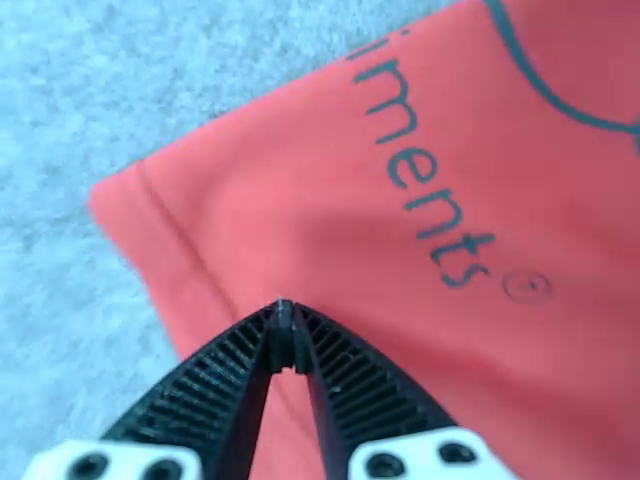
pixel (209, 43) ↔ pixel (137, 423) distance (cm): 10
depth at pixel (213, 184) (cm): 13
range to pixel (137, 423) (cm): 8
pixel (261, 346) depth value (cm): 11
